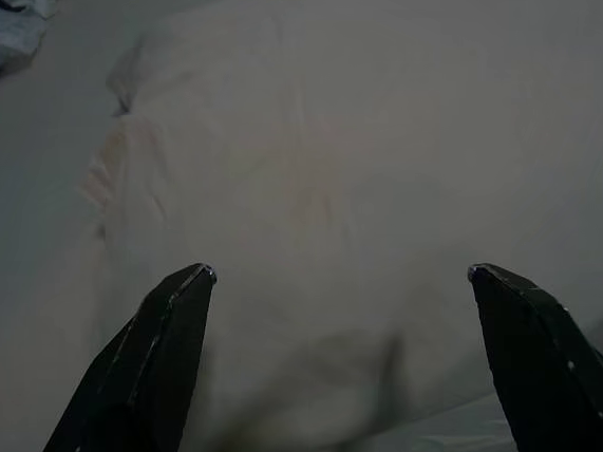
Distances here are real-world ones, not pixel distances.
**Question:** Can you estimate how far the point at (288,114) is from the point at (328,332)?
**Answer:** 12.8 centimeters

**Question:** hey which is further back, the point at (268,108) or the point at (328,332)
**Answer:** the point at (268,108)

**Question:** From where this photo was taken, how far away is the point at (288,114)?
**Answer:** 24.4 centimeters

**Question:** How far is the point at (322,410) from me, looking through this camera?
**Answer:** 17.7 centimeters

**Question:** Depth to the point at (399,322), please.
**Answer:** 17.6 centimeters

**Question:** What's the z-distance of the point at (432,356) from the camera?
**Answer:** 17.5 centimeters

